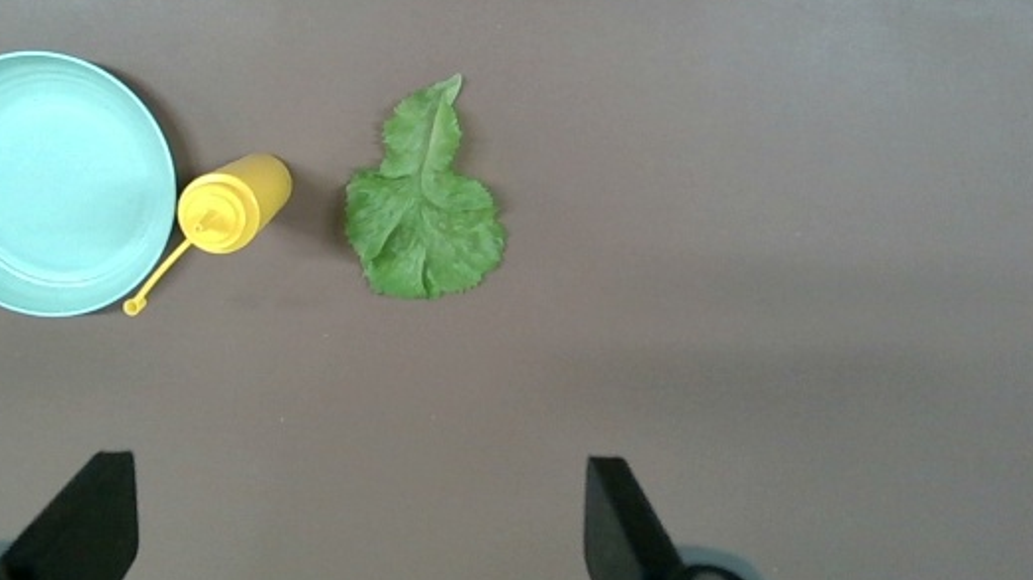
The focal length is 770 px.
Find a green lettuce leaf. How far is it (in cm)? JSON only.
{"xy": [424, 214], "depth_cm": 57.2}
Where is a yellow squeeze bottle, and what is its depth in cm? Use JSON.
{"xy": [232, 206], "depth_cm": 43.3}
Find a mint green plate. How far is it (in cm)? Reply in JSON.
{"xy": [44, 183], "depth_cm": 58.3}
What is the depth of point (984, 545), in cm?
61.9
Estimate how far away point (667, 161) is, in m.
0.576
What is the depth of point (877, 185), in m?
0.575
